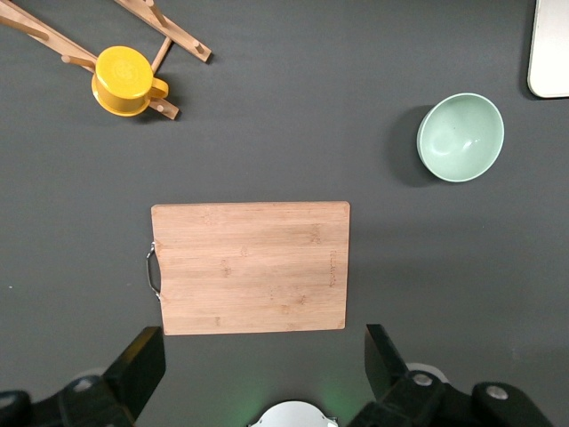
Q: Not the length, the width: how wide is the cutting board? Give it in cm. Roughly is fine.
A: 33
